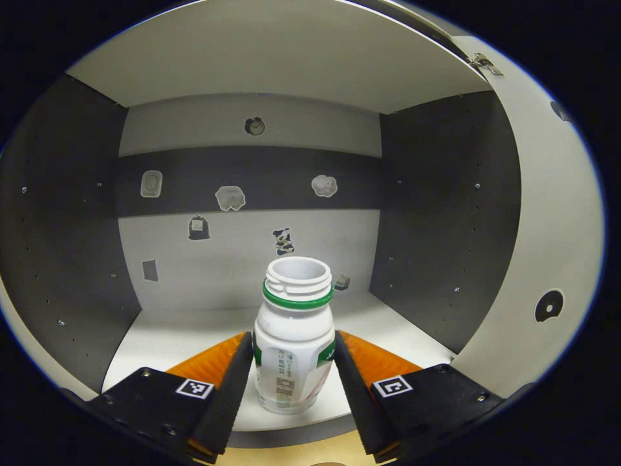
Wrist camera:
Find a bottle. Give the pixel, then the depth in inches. [293, 336], 4 in
